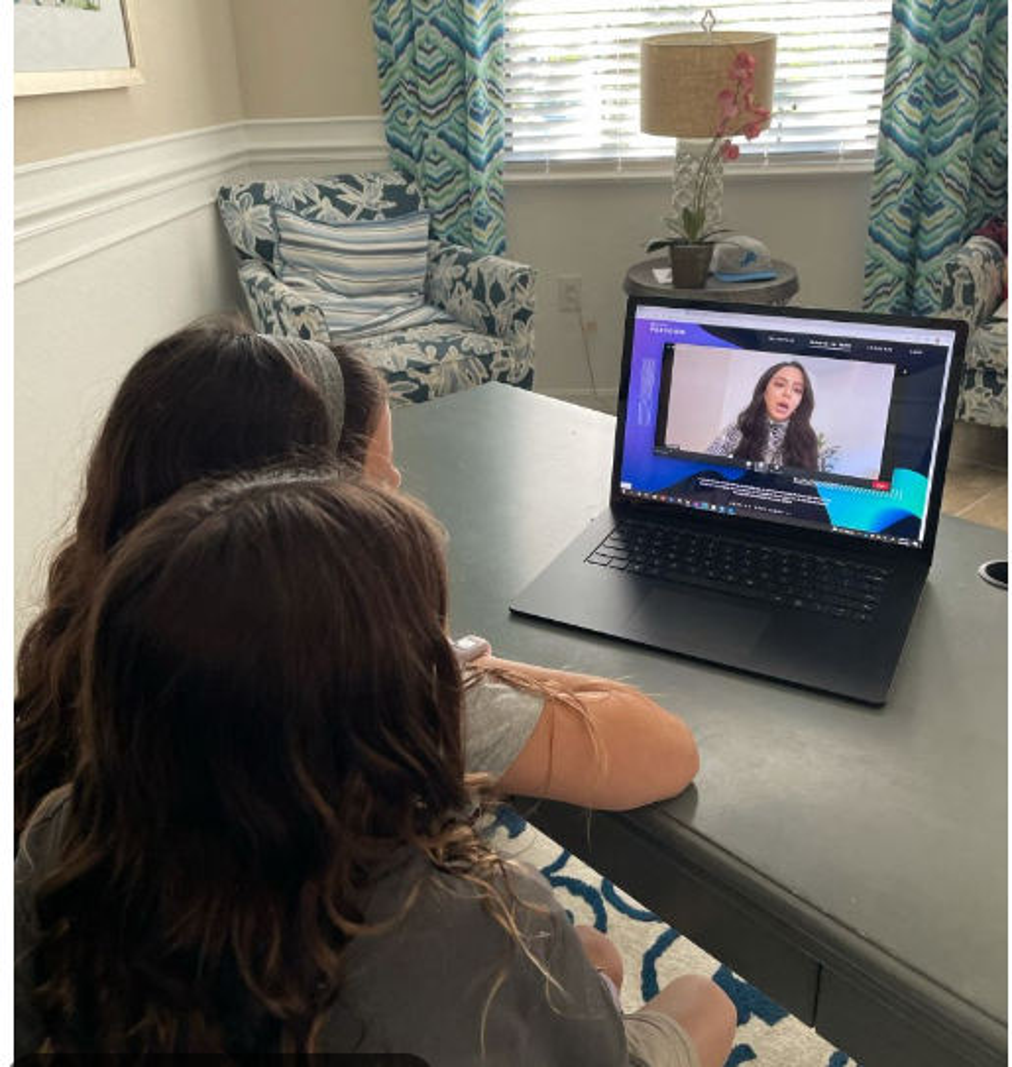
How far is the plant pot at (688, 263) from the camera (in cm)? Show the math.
Opposite edges: (691, 243), (691, 289)
Physical span ≈ 13.3 cm
Span in the image = 289 - 243 = 46 px
Focal length ≈ 1030 px
Distance from the camera = focal length * physical span / span in the image = 1030 * 13.3 / 46 = 297.8 cm
